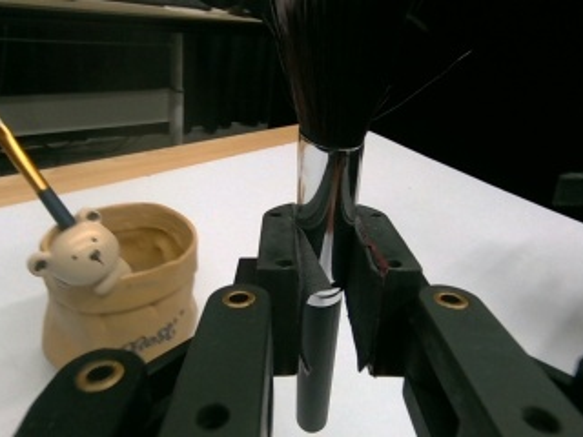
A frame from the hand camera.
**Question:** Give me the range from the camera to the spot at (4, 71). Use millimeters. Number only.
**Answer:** 1340

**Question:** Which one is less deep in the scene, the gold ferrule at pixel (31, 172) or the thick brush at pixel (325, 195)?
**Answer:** thick brush

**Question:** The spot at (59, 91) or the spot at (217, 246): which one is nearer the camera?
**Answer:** spot at (217, 246)

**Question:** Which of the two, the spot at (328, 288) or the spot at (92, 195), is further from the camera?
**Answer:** spot at (92, 195)

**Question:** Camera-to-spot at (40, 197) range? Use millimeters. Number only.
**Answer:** 194

